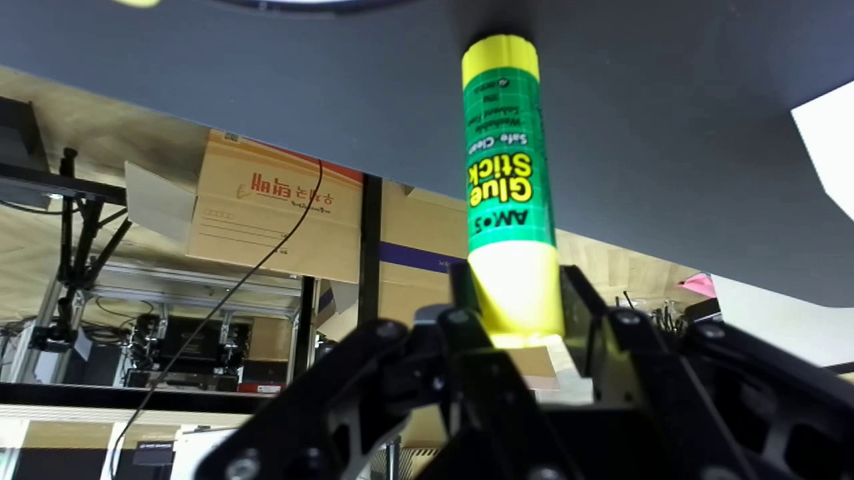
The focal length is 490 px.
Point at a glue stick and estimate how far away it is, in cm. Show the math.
Pixel: (508, 195)
Edges: (466, 195), (549, 187)
Size in pixels = sqrt((549 - 466)**2 + (195 - 187)**2) = 83 px
True size ~ 2.9 cm
Distance = focal length * true size / size in pixels = 490 * 2.9 / 83 = 17.1 cm
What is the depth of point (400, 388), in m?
0.118
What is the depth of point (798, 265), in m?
0.412
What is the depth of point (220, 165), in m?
1.205
